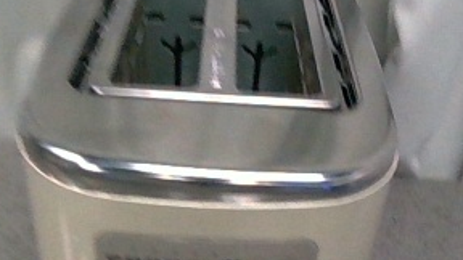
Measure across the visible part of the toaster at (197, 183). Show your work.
Actual size ≈ 13.4 cm
Edge pixels: (24, 161), (381, 207)
Apparent size = √((381 − 24)² + (207 − 161)²) = 360 px
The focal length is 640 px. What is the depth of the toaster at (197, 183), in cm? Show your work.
Depth = focal length × actual size ÷ apparent size = 640 × 13.4 ÷ 360 = 23.8 cm
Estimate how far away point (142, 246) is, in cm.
23.5
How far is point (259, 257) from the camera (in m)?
0.241
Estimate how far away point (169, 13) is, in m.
0.373
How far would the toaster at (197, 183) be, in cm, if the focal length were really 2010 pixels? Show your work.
Depth = focal length × actual size ÷ apparent size = 2010 × 13.4 ÷ 360 = 74.8 cm
